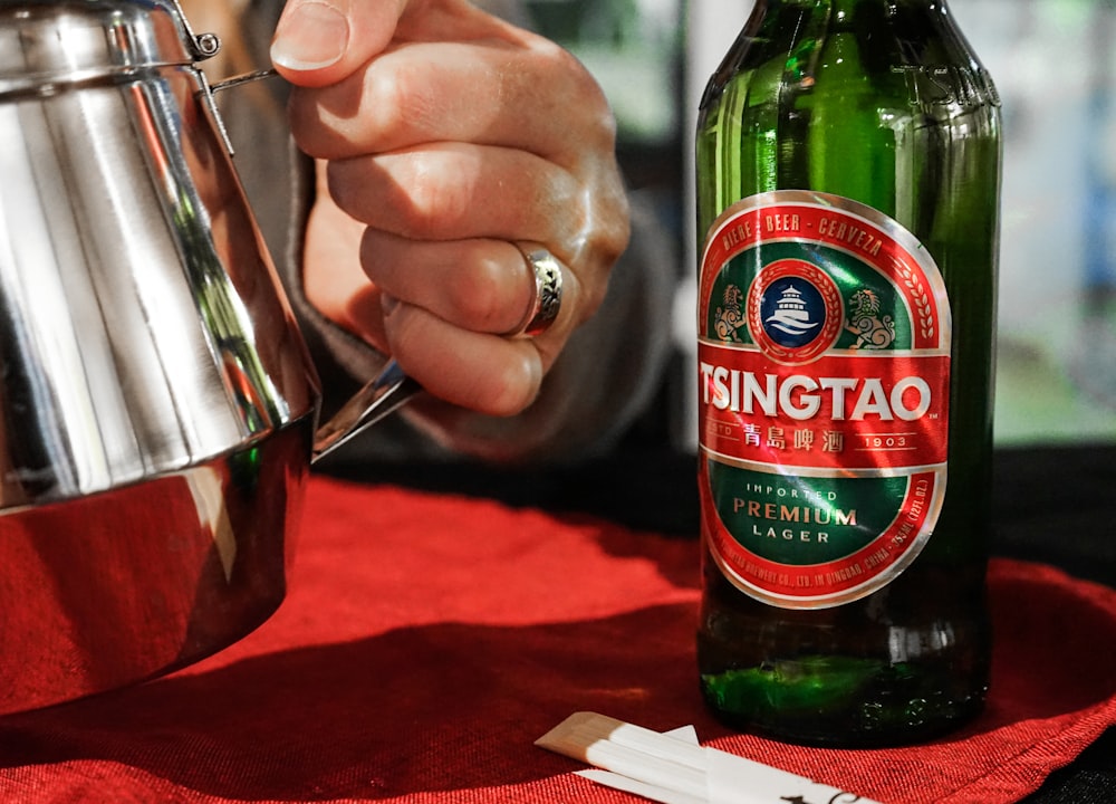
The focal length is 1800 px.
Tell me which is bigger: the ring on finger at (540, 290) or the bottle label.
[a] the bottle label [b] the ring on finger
a
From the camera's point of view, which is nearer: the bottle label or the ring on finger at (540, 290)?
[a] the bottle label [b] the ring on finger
a
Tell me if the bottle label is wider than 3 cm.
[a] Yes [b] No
a
